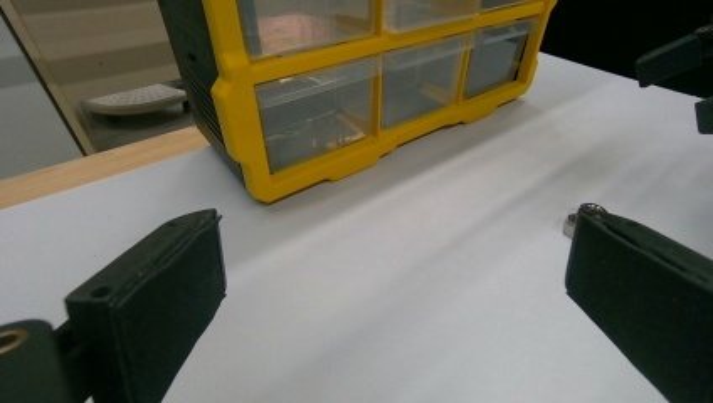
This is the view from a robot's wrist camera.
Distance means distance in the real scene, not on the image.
distance from the spot at pixel x=446, y=247 to the spot at pixel x=426, y=190 is roughly 72 millimetres
Measured from the camera, the spot at pixel x=273, y=365 is 212 millimetres away.
For the spot at pixel x=177, y=286 versus the spot at pixel x=426, y=190, closer to the camera is the spot at pixel x=177, y=286.
In this image, the depth of the spot at pixel x=453, y=200 is roughly 326 millimetres.
